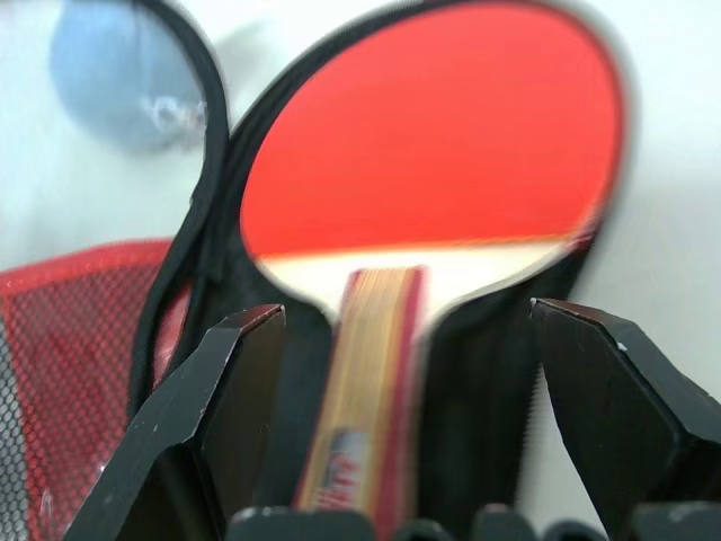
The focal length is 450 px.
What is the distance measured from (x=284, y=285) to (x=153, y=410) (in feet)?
0.343

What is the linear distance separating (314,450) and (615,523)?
7.3 centimetres

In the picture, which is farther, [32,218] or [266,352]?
[32,218]

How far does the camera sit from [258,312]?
90 millimetres

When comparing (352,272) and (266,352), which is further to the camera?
(352,272)

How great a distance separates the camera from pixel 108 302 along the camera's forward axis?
0.191 metres

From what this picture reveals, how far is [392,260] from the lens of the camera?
0.150 meters

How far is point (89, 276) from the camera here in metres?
0.199

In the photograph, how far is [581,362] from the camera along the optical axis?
8.1cm

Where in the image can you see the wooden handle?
(367, 383)

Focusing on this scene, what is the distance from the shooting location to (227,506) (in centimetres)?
6.6

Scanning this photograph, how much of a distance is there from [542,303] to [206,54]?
20.3cm

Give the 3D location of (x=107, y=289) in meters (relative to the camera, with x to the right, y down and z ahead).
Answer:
(-0.108, 0.008, 0.194)

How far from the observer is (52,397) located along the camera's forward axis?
17.9cm

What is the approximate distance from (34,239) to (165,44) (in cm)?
15.3

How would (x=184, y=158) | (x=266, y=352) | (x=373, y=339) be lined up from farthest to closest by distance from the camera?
(x=184, y=158) → (x=373, y=339) → (x=266, y=352)

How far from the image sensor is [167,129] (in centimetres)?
24.8

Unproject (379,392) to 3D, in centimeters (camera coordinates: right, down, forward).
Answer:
(0.7, 3.4, 12.3)
